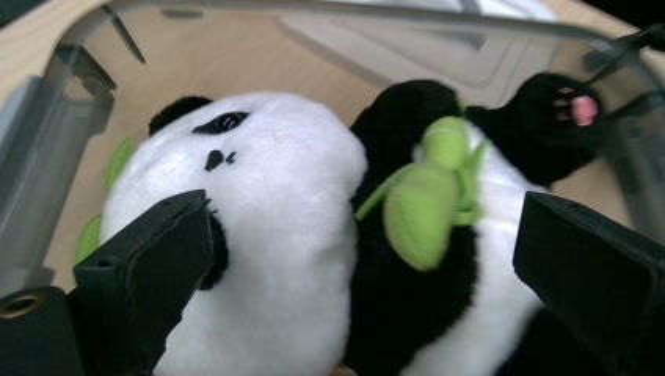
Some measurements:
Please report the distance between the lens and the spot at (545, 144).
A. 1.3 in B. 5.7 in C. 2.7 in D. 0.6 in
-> B
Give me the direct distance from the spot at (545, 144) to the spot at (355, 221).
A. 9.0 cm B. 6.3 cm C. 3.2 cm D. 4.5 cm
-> A
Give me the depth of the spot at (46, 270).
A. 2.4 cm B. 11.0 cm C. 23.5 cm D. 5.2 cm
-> B
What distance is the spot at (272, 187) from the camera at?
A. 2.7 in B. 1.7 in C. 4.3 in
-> C
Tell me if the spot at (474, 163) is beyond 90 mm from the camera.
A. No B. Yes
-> B
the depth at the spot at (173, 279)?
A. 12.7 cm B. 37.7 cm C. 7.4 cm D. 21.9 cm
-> C
